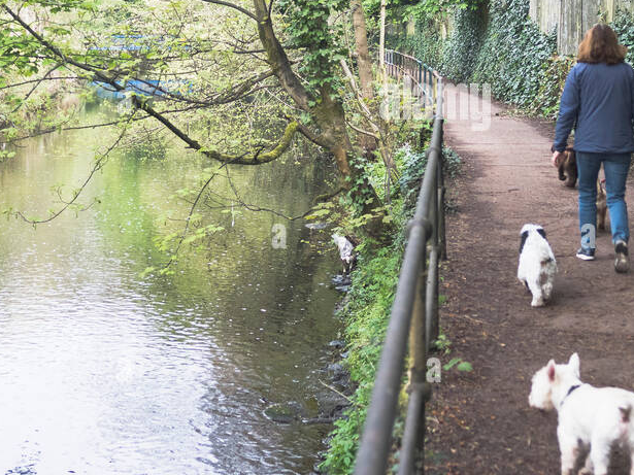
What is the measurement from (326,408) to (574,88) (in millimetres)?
6146

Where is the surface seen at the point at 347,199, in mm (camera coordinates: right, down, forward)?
(552, -673, 16507)

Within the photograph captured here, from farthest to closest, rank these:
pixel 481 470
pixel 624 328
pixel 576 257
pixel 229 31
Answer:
pixel 229 31 > pixel 576 257 > pixel 624 328 > pixel 481 470

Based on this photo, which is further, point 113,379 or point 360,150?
point 360,150

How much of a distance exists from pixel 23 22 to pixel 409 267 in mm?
11287

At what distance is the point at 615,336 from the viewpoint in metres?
5.87

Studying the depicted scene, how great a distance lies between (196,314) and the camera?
1735cm

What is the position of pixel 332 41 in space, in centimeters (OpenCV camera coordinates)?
(25, -327, 1552)

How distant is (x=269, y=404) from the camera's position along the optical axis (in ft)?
42.0

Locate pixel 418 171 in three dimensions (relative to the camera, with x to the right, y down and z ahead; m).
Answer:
(1.54, -1.00, 14.16)

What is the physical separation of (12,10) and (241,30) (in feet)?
18.8

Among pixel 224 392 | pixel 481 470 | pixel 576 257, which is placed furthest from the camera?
pixel 224 392

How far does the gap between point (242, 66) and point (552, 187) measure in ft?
27.9

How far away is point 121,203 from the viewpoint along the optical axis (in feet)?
84.2

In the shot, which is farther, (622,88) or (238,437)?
(238,437)

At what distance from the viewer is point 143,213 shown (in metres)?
24.4

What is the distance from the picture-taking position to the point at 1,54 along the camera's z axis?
42.4 ft

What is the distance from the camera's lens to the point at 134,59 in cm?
1452

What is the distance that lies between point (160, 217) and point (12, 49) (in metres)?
11.0

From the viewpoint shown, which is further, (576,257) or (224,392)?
(224,392)

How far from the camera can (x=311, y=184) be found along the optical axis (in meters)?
27.0

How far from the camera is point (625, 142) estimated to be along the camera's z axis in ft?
23.1

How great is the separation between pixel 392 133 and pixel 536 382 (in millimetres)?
12685
